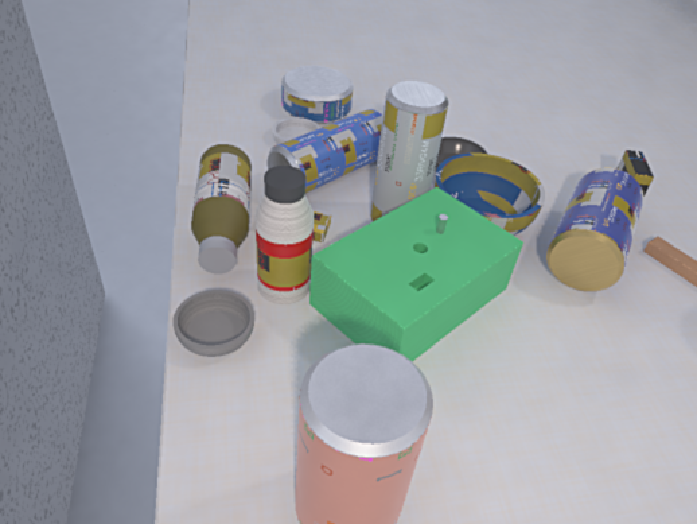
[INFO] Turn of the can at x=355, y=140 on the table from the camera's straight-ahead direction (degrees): 42°
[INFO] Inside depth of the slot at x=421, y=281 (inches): 0.4 in
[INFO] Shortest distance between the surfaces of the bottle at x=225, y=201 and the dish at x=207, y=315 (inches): 1.0 in
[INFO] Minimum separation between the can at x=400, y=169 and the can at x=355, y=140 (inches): 1.7 in
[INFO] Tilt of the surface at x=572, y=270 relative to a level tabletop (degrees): 90°
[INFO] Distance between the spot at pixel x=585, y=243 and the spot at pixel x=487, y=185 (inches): 5.8 in
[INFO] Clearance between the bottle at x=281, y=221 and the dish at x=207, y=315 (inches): 0.9 in
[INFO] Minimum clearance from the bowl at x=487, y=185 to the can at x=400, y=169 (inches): 0.2 in
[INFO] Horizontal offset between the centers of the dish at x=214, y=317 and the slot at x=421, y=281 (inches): 6.1 in
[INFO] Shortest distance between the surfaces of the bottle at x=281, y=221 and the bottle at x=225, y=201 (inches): 0.7 in
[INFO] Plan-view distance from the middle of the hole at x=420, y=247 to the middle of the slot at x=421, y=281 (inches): 1.5 in
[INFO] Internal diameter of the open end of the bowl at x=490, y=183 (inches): 3.8 in
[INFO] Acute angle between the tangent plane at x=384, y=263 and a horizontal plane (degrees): 0°
